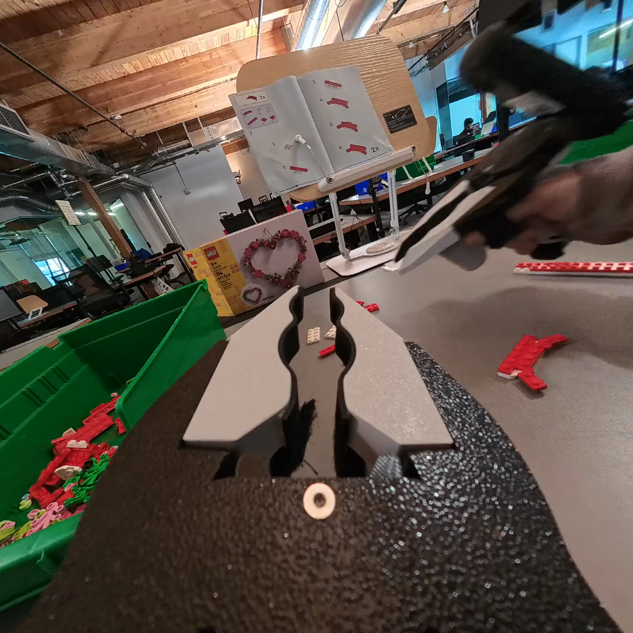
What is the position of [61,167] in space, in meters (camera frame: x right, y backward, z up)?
(-4.244, -4.419, 2.483)

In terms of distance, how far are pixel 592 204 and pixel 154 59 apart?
6.01 metres

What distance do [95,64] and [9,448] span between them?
4.95 m

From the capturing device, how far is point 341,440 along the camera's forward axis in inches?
7.58

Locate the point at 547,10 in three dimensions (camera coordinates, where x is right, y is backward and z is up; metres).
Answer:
(3.937, -4.528, 5.213)

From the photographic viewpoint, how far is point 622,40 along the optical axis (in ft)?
12.84

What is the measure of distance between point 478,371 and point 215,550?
0.714 feet

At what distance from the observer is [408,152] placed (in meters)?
0.49

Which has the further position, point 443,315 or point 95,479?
point 443,315

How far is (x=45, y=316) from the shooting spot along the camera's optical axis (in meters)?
3.33

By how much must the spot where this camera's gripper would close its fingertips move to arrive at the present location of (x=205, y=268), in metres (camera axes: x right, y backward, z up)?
(-0.199, -0.326, 0.071)

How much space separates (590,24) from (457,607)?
8.04 m

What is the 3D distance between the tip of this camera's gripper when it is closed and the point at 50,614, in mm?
133

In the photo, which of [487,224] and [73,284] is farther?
[73,284]

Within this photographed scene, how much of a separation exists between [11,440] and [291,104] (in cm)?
57.2

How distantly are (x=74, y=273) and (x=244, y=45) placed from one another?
4494 millimetres

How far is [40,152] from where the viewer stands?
3656 mm

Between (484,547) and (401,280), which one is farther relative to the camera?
(401,280)

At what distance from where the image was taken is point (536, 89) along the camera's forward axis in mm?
190

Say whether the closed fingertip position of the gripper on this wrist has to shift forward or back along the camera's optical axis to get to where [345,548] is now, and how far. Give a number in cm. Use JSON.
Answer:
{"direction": "back", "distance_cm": 10.8}

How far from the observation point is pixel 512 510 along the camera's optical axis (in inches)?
2.05

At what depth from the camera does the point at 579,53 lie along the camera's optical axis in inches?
185.05

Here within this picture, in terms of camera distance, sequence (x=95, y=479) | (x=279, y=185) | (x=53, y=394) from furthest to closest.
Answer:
(x=279, y=185) > (x=53, y=394) > (x=95, y=479)

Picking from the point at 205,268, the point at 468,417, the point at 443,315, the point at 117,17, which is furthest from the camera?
the point at 117,17

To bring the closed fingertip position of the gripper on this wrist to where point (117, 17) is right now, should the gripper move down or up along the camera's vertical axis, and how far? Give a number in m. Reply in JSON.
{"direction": "up", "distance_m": 3.458}

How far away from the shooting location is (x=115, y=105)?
4.29 metres

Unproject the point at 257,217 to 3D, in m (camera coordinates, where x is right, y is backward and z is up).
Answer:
(-0.777, -3.505, 1.312)
